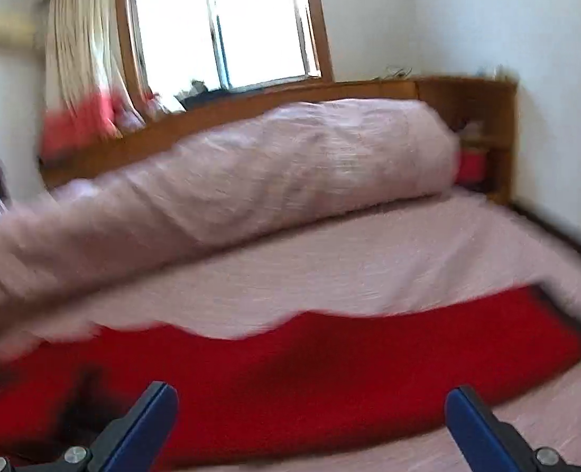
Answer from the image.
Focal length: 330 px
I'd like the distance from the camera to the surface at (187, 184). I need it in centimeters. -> 49.1 centimeters.
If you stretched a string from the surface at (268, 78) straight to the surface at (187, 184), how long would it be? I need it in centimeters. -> 226.2 centimeters.
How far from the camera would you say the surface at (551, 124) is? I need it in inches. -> 43.5 inches.
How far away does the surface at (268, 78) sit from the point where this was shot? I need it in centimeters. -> 240.8 centimeters.
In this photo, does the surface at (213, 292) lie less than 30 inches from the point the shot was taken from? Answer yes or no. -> Yes.
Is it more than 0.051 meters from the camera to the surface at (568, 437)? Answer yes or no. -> Yes.
